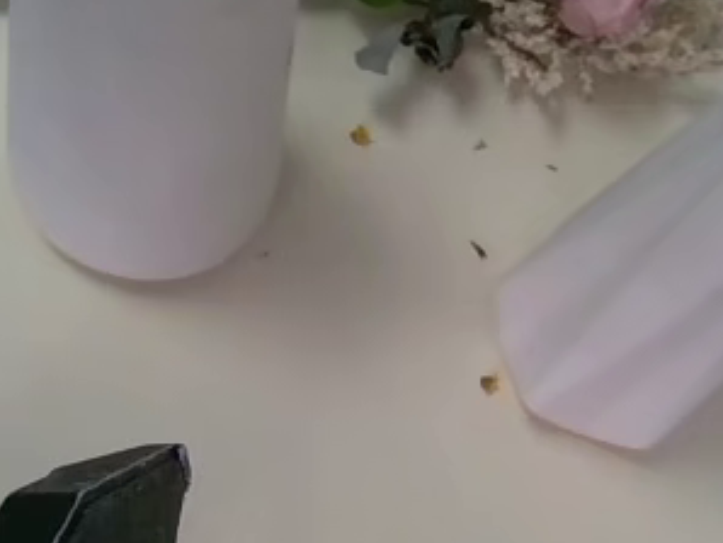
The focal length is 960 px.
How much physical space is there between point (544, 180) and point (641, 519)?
0.440 ft

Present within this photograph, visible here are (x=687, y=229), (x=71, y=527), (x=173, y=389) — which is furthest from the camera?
(x=173, y=389)

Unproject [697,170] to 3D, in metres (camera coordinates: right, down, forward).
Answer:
(0.084, -0.025, 0.238)

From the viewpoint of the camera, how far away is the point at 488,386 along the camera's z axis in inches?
12.78

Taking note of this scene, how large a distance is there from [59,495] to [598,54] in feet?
1.14

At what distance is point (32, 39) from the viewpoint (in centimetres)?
23.4

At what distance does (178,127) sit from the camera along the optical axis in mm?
238

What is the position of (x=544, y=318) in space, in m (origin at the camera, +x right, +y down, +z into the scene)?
(0.058, 0.015, 0.297)

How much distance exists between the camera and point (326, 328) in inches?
12.54

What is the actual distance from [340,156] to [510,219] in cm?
6.8

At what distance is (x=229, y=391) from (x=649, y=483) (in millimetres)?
151

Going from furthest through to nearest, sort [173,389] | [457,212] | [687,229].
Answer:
[457,212] > [173,389] > [687,229]

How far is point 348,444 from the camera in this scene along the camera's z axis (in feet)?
0.99

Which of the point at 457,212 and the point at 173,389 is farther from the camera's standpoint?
the point at 457,212

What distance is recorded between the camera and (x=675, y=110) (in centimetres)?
40.7

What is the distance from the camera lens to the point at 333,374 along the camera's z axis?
0.31 m

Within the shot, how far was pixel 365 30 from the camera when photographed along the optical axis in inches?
14.74

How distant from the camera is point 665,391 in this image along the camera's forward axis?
0.28 m

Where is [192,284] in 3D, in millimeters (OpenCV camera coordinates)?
(-54, 5, 310)

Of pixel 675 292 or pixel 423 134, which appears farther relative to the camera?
pixel 423 134

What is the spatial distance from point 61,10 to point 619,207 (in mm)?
152

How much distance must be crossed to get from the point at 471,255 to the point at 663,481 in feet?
0.35

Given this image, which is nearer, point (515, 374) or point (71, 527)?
point (71, 527)
